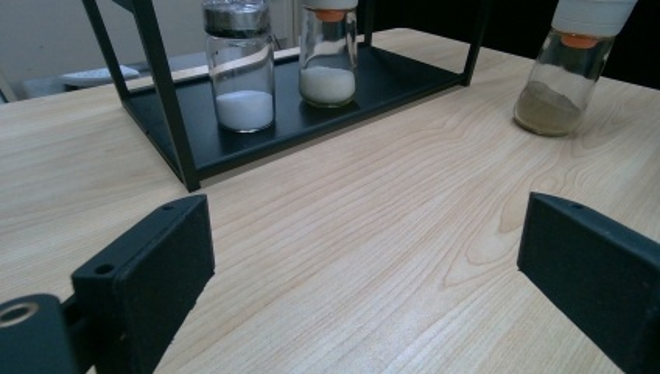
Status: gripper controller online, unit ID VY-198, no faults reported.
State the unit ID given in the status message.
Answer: The unit ID is VY-198.
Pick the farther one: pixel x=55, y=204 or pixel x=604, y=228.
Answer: pixel x=55, y=204
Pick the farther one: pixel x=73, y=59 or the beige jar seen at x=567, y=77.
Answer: pixel x=73, y=59
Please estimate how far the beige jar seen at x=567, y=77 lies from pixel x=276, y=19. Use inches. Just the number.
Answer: 66
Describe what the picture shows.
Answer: A robot gripper's two dark fingers reach over a light wood-grain table, where two glass jars of pale contents sit on a black rack and another jar stands to the right.
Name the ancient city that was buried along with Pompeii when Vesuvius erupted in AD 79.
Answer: Herculaneum was buried along with Pompeii.
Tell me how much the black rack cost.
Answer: I can't tell its price from a photo.
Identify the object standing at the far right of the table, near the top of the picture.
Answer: It is a glass jar with a white lid, partly filled with a brownish powder.
